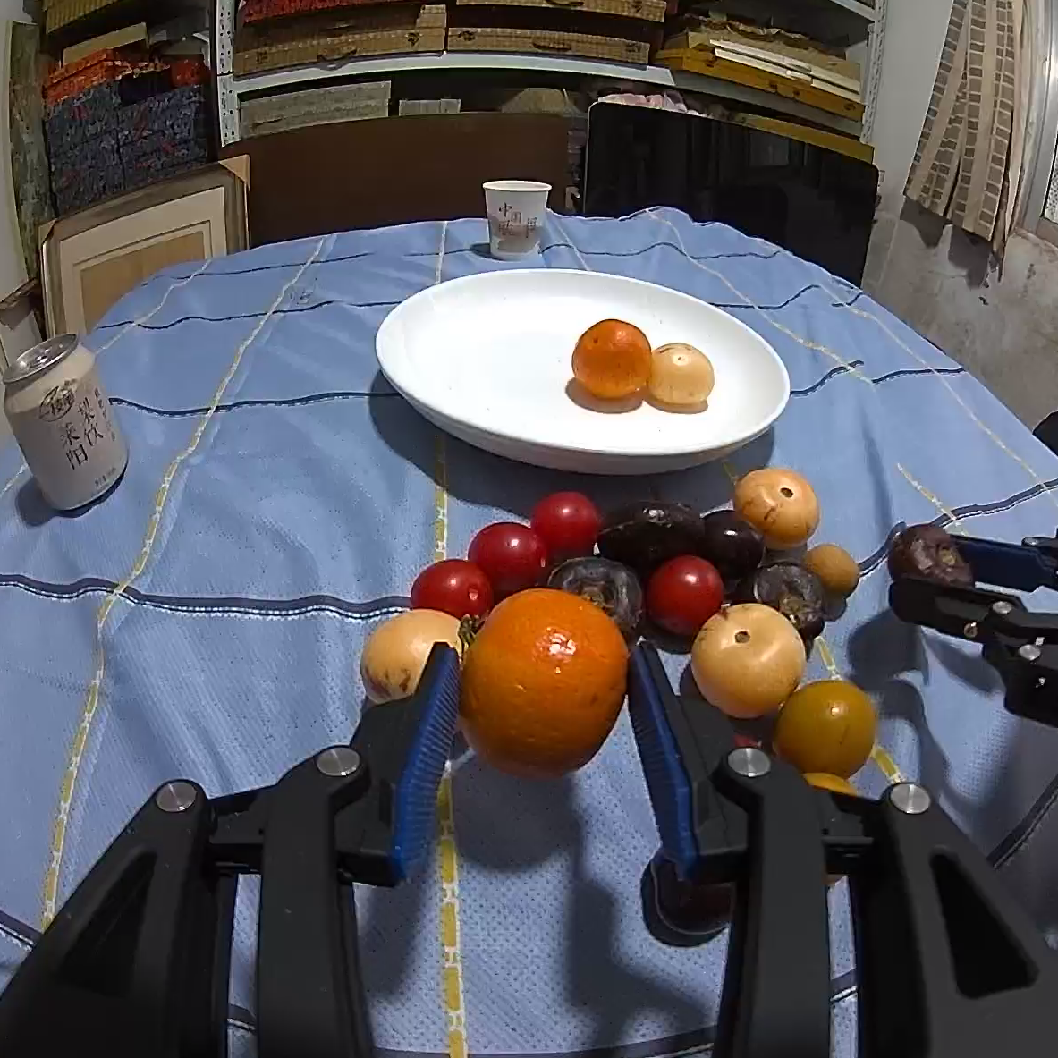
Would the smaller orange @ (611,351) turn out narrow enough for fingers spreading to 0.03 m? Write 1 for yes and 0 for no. 0
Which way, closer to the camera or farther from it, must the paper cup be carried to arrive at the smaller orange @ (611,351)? closer
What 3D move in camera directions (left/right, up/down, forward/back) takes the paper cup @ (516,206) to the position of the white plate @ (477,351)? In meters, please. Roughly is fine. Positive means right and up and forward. -0.02, -0.21, -0.15
